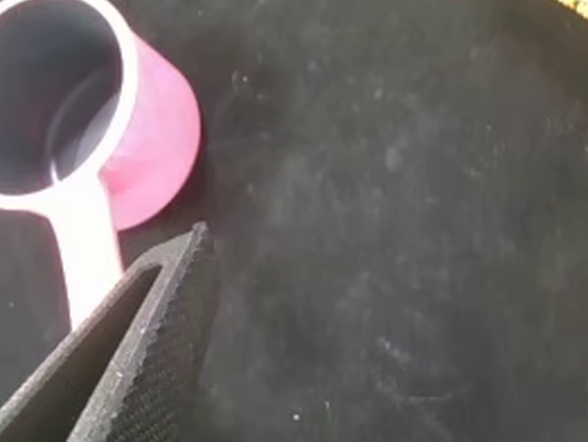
How far off is the spot at pixel column 444, row 438 from whoever took this picture, in mm? Leave out the unit. 251
Tell me how far it is between the spot at pixel column 444, row 438 and the spot at pixel column 244, row 71. Give it in mm. Leave out the unit. 177
what is distance of the spot at pixel column 244, row 71 to the camera
Give it in mm. Leave out the unit. 330
